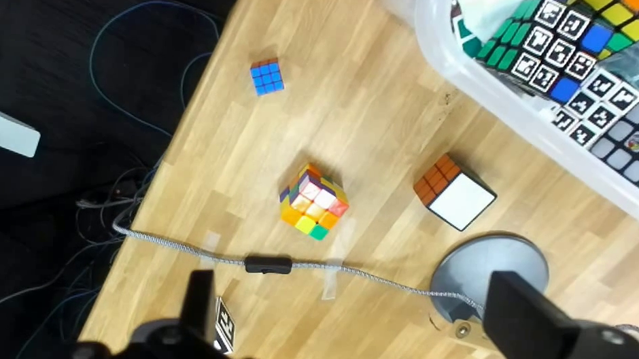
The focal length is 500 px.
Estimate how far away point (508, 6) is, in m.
0.39
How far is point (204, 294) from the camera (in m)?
0.14
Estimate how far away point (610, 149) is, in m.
0.41
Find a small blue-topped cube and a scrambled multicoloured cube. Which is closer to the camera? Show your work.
Small blue-topped cube: at (267, 78), depth ≈ 52.2 cm
Scrambled multicoloured cube: at (545, 46), depth ≈ 36.8 cm
Depths: 36.8 < 52.2
Answer: scrambled multicoloured cube
